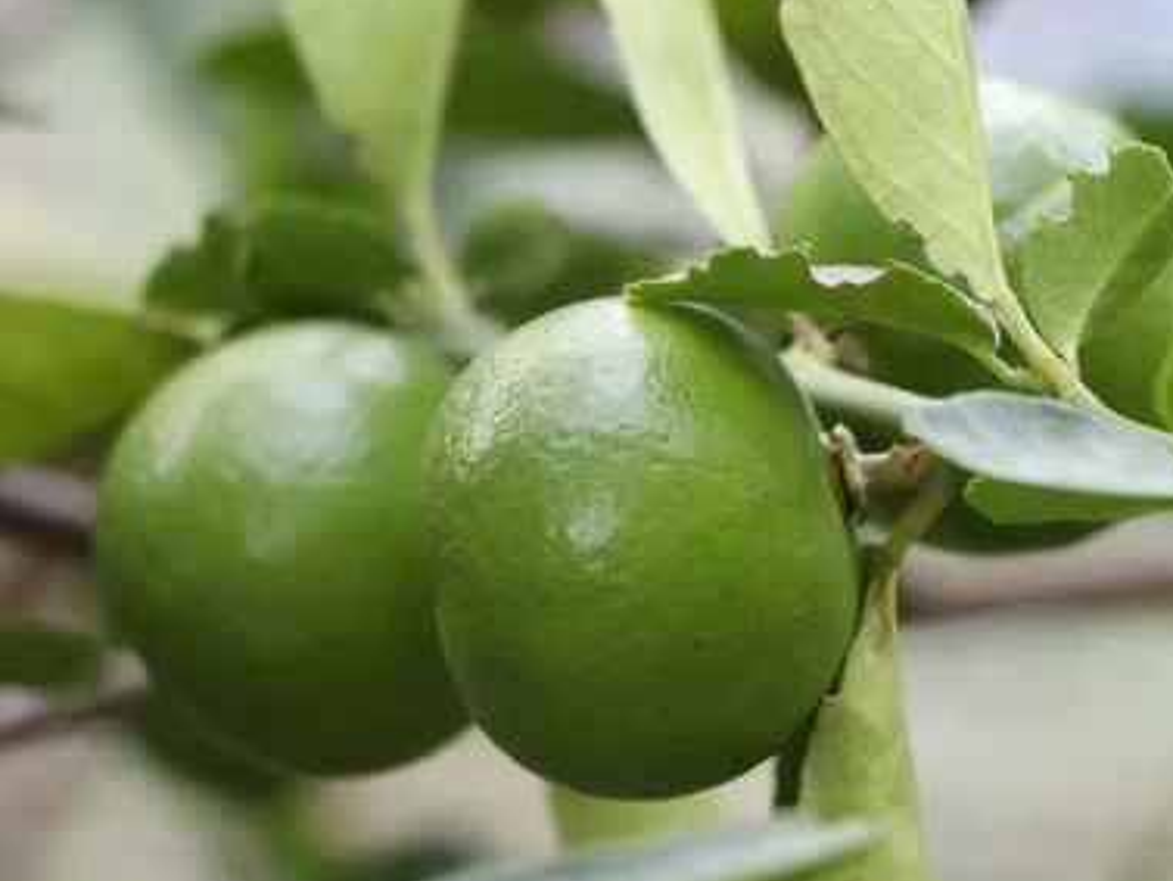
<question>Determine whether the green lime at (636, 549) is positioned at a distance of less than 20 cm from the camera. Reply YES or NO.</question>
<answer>NO.</answer>
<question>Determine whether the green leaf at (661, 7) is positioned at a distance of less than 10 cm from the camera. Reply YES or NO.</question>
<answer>NO.</answer>
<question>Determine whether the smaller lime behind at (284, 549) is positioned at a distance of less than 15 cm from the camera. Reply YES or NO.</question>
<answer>NO.</answer>
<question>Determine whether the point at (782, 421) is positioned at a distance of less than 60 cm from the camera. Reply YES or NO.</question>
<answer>YES.</answer>
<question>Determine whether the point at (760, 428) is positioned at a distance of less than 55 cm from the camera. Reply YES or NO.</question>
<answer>YES.</answer>
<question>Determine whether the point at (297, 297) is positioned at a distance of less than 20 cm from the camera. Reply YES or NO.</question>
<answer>NO.</answer>
